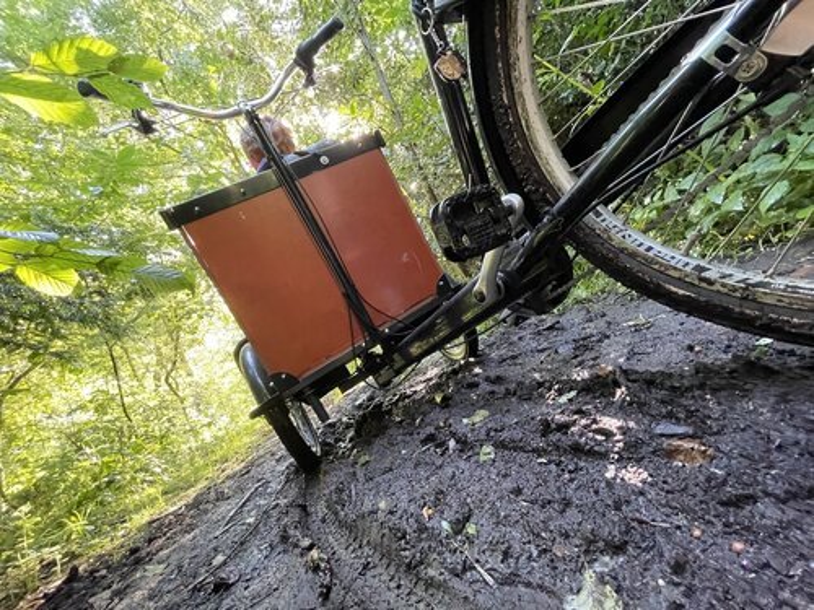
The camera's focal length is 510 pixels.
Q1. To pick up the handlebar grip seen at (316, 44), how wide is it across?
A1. 30 mm

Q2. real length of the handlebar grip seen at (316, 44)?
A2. 124 mm

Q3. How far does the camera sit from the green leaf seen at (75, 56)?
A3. 458 mm

